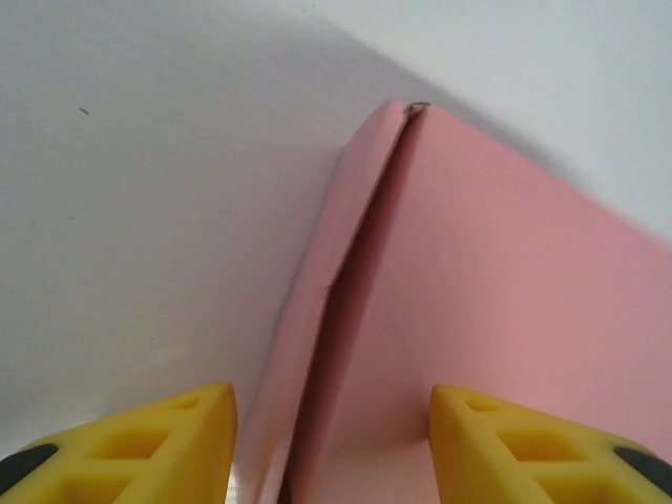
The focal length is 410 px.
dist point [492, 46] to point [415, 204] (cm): 10.9
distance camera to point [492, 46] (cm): 16.7
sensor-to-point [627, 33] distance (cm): 22.9
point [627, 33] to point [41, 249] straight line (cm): 29.5
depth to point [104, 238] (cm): 9.7
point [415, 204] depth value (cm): 9.9
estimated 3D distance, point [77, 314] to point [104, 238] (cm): 1.9
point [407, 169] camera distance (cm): 9.9
